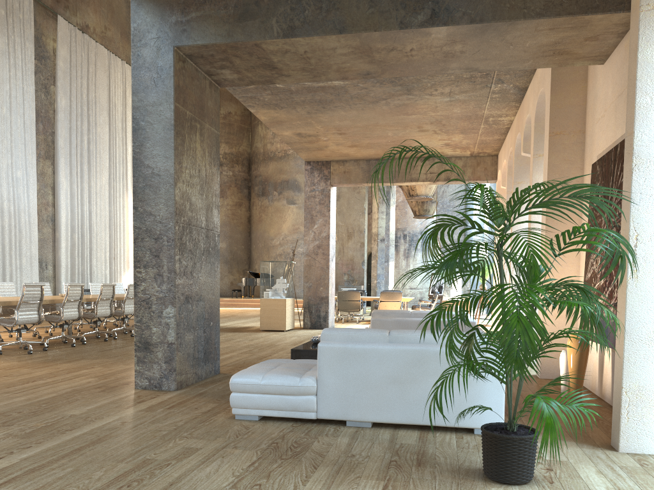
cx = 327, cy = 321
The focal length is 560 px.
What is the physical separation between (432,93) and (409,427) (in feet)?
19.0

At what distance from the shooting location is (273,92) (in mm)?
8232

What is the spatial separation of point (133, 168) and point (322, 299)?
7837 millimetres

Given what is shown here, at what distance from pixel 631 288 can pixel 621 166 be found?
172cm

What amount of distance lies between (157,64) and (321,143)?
20.3ft

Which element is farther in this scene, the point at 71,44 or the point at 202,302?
the point at 71,44

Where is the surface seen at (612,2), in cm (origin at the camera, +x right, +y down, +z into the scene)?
(229, -256, 450)

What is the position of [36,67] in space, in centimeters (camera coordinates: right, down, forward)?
(-804, -701, 1554)

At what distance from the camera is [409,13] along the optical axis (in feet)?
15.8

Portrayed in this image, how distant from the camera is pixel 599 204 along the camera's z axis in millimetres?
2784

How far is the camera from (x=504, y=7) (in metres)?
4.67

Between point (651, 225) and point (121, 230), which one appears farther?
point (121, 230)

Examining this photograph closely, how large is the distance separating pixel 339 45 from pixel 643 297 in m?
3.47

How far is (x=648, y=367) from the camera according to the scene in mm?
3543

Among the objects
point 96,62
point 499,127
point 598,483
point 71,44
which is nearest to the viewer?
point 598,483

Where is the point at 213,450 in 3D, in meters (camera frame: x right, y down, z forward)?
(-0.72, 0.82, 3.55)

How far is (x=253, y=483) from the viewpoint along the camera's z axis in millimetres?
2974

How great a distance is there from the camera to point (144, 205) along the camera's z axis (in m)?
5.41

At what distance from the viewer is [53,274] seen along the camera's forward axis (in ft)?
53.9

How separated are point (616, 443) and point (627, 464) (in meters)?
0.32

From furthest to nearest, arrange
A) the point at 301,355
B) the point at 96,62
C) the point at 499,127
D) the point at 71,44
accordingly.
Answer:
the point at 96,62 → the point at 71,44 → the point at 499,127 → the point at 301,355

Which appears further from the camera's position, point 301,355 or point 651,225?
point 301,355

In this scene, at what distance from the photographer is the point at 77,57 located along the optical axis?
16.9 metres
